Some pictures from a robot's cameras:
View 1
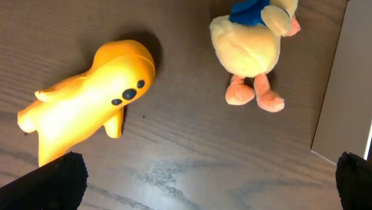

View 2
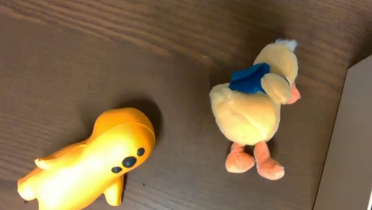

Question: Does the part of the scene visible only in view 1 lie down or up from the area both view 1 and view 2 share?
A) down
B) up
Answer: A) down

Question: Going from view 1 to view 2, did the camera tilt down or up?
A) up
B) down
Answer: A) up

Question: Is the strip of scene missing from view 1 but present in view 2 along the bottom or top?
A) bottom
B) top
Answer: B) top

